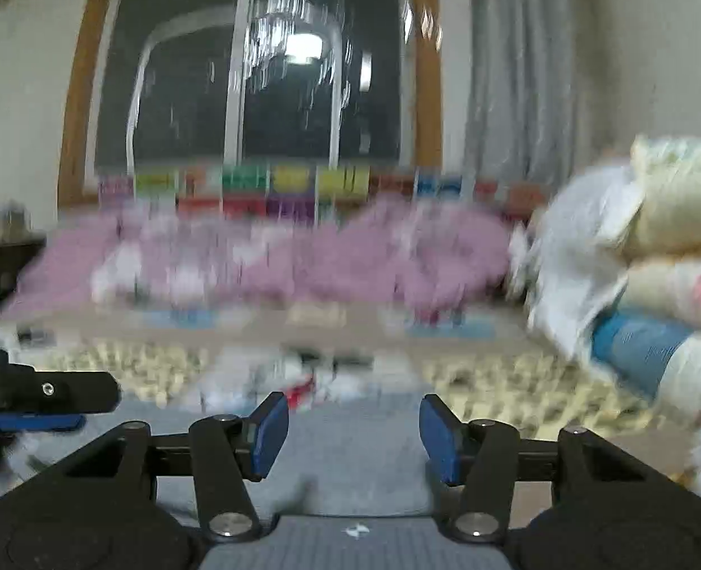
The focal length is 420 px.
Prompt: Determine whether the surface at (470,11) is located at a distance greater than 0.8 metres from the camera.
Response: yep

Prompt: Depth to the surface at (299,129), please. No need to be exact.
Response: 1.4 metres

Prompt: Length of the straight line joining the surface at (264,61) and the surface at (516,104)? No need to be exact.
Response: 0.9 metres

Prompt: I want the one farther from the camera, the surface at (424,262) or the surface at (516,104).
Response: the surface at (516,104)

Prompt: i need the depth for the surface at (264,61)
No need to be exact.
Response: 1.4 metres

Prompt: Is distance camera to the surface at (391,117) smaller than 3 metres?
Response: yep

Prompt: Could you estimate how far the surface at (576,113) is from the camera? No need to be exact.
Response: 1.3 metres

